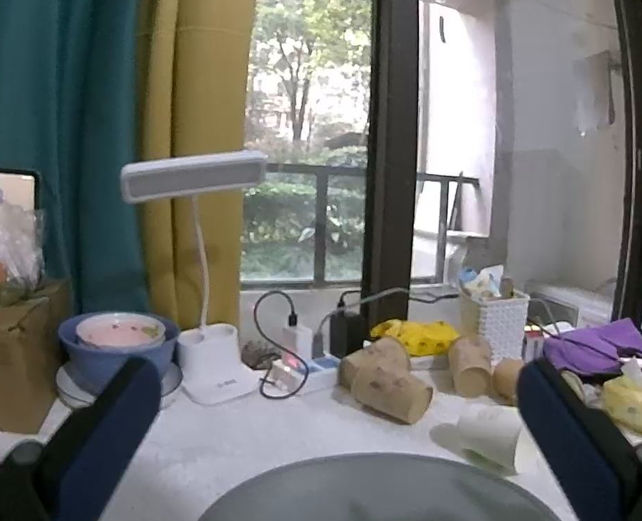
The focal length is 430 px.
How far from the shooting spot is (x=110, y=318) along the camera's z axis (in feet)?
1.805

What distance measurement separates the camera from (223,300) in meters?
0.607

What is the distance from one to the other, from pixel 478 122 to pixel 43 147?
0.798 meters

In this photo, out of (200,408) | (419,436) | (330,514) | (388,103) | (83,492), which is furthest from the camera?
(388,103)

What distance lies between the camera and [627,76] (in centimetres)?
94.1

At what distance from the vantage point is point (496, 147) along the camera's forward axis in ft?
2.730

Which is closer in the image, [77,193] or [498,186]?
[77,193]

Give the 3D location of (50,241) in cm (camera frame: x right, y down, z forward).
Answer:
(-40.4, -2.5, 54.4)

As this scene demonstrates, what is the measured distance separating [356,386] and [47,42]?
2.115 ft

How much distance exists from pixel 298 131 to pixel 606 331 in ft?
2.188

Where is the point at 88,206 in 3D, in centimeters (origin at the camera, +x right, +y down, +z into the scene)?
(-31.9, -7.0, 52.0)

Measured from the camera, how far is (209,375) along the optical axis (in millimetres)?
560

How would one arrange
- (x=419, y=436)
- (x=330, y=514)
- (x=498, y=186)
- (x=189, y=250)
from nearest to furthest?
(x=330, y=514), (x=419, y=436), (x=189, y=250), (x=498, y=186)

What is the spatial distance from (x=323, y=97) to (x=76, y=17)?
1.466ft

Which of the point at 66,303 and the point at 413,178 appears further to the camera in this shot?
the point at 413,178

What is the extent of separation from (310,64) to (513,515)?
2.399 ft

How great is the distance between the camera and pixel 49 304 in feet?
1.525

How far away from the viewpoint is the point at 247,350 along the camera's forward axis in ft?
2.242

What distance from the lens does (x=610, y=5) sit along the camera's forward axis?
3.000 feet

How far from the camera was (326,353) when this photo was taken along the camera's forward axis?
25.84 inches

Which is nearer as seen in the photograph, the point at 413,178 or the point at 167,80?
the point at 167,80

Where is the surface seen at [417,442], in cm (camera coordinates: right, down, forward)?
(10.9, 21.1, 45.1)
